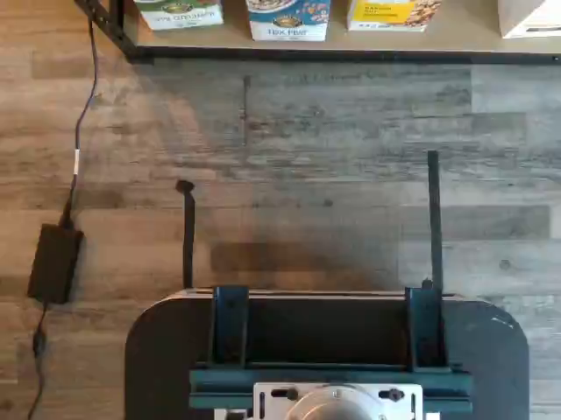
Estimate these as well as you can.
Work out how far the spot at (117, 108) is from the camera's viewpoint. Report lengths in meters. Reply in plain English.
1.000 m, roughly.

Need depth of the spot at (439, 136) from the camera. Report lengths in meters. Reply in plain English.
About 0.983 m.

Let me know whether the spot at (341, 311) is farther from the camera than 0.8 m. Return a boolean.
False

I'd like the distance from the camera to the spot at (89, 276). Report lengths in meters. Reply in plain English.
I'd say 0.998 m.

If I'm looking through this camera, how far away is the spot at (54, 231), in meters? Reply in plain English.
Estimated at 0.985 m.

